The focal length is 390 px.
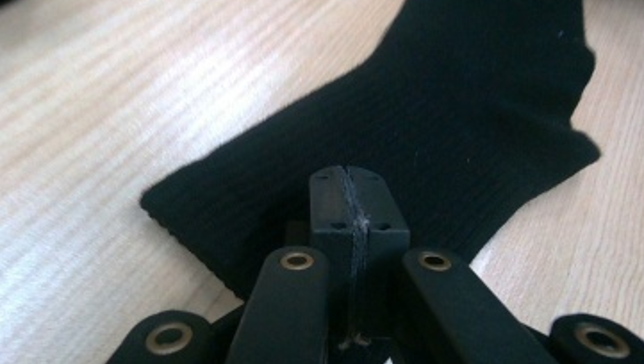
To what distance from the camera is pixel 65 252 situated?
95mm

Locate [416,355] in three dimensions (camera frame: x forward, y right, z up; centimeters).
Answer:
(6.6, 1.6, -3.0)

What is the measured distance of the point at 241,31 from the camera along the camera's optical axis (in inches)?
5.52

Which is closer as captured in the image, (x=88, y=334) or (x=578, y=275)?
(x=88, y=334)

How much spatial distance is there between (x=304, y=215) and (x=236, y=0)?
0.092m

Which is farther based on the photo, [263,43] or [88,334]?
[263,43]

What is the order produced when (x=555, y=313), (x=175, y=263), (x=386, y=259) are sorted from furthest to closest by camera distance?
(x=555, y=313), (x=175, y=263), (x=386, y=259)

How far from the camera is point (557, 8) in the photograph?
0.190 m

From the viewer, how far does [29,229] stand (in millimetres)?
95

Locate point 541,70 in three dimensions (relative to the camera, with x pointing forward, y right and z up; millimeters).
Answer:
(166, 92, 47)

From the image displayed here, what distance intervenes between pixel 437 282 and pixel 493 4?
6.49 inches

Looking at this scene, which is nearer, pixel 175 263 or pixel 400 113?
pixel 175 263

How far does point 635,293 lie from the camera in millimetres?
135

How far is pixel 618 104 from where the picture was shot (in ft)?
0.588

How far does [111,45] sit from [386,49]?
9.8cm

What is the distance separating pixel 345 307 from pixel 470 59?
4.91 inches

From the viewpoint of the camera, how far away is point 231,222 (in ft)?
0.332

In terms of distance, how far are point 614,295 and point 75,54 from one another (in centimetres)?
19.4

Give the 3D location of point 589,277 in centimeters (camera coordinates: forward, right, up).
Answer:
(13.3, 9.1, -3.2)

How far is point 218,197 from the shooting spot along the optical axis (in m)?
0.103

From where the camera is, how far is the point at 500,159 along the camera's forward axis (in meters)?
0.137

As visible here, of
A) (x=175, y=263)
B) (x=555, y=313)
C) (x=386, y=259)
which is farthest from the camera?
(x=555, y=313)

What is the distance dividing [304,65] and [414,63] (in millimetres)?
43
